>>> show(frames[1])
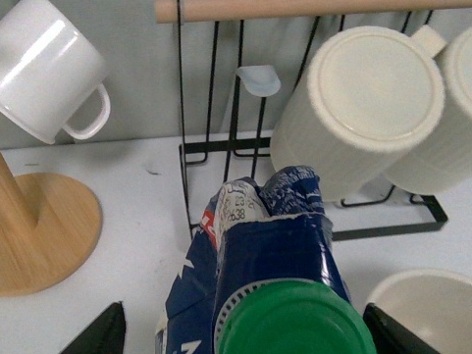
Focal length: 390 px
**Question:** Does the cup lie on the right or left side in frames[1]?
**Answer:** Left.

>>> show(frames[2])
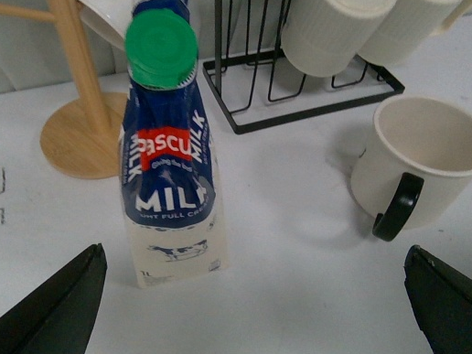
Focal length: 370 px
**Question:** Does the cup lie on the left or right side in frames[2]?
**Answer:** Right.

